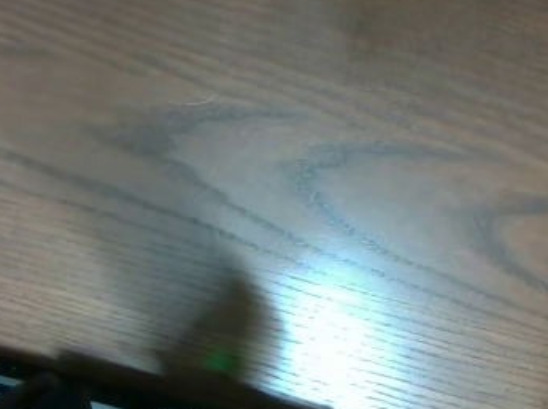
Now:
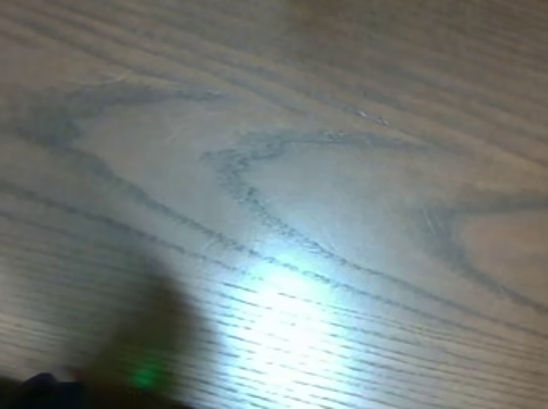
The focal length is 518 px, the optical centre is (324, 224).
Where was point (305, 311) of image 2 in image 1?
[362, 302]
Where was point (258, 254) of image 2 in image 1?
[321, 251]
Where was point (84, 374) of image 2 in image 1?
[167, 357]
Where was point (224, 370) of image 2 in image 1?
[289, 355]
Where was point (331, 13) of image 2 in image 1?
[387, 43]
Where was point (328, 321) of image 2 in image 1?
[382, 311]
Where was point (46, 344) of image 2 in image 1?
[137, 330]
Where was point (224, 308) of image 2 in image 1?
[291, 299]
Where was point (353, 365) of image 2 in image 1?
[404, 353]
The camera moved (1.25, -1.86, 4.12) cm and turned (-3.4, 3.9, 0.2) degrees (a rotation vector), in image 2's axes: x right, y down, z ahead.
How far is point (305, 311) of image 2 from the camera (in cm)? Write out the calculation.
Match in image 1: (362, 302)
Lens distortion: small
Without the rotation = (362, 302) rotated by (3.4, -3.9, -0.2) degrees = (327, 271)
Shift in y = 271 − 311 = -40 px
Pixels from centre = 271 − 224 = 47 px
Depth = (focal length × move down − pixels from centre × move ahead) ÷ shift = (518 × (-1.86) − 47 × 4.12) ÷ (-40) = (-963.48 − 193.64) ÷ (-40) = -1157.12 ÷ (-40) = 28.9 cm
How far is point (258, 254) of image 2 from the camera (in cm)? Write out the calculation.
Match in image 1: (321, 251)
Lens distortion: small
Without the rotation = (321, 251) rotated by (3.4, -3.9, -0.2) degrees = (286, 220)
Shift in y = 220 − 254 = -34 px
Pixels from centre = 220 − 224 = -4 px
Depth = (focal length × move down − pixels from centre × move ahead) ÷ shift = (518 × (-1.86) − (-4) × 4.12) ÷ (-34) = (-963.48 − (-16.48)) ÷ (-34) = -947 ÷ (-34) = 27.9 cm
